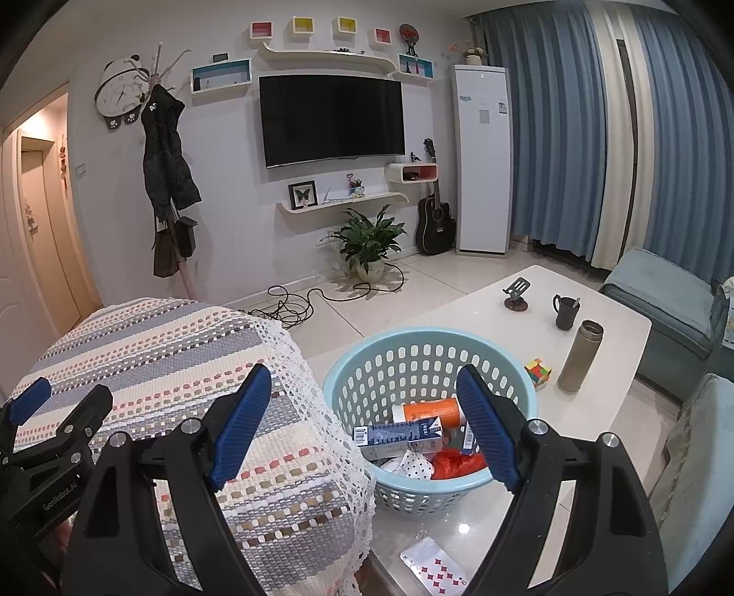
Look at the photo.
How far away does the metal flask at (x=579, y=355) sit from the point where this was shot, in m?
0.518
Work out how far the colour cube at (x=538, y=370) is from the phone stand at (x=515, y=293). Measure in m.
0.394
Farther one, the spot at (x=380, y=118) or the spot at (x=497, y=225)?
spot at (x=497, y=225)
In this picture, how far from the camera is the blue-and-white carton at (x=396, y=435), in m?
0.377
